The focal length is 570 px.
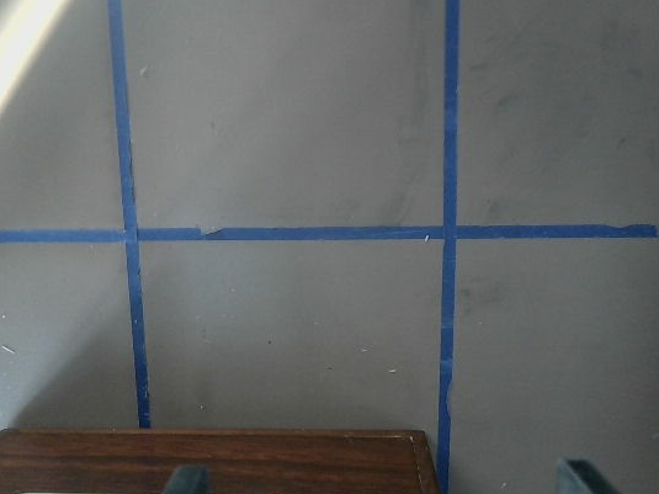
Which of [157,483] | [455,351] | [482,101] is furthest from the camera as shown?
[455,351]

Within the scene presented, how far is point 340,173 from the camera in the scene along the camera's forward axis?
425 millimetres

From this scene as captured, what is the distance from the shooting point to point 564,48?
0.404 meters

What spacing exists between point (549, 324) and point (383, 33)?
0.248 meters

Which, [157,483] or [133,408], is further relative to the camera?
[133,408]

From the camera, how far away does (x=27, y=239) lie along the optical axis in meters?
0.445

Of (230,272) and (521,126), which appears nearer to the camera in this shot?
(521,126)

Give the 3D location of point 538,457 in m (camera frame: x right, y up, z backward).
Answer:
(0.167, -0.168, -0.449)

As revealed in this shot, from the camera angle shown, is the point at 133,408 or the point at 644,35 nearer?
the point at 644,35

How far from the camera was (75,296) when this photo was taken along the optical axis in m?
0.450

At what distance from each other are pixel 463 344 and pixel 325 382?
11.2 cm

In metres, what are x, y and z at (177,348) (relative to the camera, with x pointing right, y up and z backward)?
(-0.120, -0.080, -0.452)

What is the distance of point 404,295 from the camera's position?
0.435 metres

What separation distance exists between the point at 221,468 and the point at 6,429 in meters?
0.205

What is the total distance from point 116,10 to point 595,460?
498 millimetres

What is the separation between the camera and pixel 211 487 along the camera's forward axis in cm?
37.2

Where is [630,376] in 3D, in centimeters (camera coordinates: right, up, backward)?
(23.2, -10.0, -43.5)

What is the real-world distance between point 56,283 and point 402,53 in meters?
0.316

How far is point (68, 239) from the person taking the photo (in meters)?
0.443

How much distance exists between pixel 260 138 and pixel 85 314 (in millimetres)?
197

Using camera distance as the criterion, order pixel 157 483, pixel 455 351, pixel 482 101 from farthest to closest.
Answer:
pixel 455 351, pixel 482 101, pixel 157 483

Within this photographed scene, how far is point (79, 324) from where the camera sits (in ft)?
1.488

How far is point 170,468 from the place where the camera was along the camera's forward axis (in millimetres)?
395
